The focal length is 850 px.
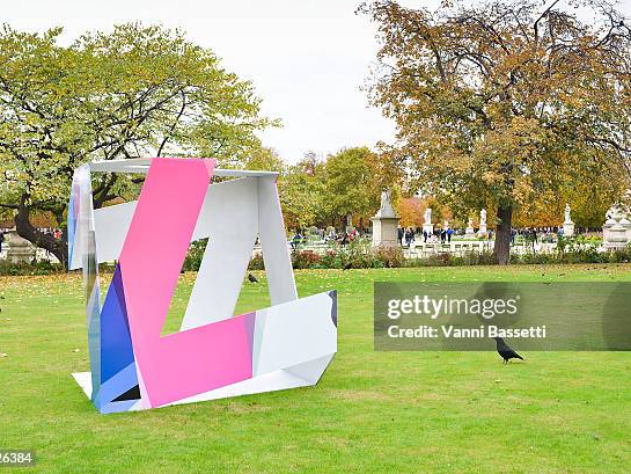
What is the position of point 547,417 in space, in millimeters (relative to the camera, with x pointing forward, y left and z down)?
(7450, -2019, 1575)

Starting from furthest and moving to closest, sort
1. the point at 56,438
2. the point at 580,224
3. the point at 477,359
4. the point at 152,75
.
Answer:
the point at 580,224, the point at 152,75, the point at 477,359, the point at 56,438

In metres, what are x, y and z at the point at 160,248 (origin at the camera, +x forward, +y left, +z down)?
(7.78, 1.42, 0.11)

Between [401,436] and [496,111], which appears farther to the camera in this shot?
[496,111]

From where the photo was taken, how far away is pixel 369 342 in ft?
39.1

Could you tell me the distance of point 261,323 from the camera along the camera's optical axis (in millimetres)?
8060

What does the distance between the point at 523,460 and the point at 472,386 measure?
103 inches

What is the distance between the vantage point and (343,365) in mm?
10135

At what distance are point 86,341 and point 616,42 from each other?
26.2 m

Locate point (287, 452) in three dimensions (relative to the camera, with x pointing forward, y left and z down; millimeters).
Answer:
(6401, 209, 1616)

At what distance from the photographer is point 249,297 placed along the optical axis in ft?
60.8

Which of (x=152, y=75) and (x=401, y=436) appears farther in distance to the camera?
(x=152, y=75)

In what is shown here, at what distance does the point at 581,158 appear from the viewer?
30731 mm

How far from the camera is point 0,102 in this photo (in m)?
26.9

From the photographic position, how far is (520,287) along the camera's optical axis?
20.3 metres

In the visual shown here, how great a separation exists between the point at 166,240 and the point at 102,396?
151cm

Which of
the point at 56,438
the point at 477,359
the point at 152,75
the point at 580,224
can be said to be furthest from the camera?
the point at 580,224

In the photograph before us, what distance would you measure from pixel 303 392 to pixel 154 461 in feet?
8.71

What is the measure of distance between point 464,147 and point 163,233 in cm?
2391

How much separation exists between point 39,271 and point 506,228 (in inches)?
664

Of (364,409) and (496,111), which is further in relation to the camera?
(496,111)

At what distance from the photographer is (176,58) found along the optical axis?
91.0 feet

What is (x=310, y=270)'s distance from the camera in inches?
1101
